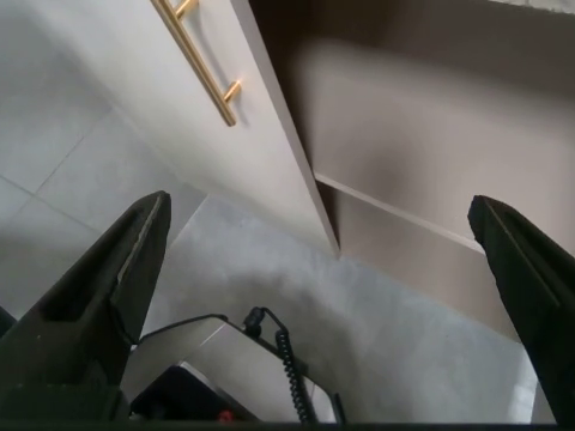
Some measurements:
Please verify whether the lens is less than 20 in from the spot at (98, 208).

No

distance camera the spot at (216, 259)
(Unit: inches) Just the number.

38.2

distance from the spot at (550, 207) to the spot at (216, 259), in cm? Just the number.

72.4

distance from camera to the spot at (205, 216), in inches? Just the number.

40.1

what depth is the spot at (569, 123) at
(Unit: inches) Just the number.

18.3

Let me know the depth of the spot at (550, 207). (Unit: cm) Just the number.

43.0

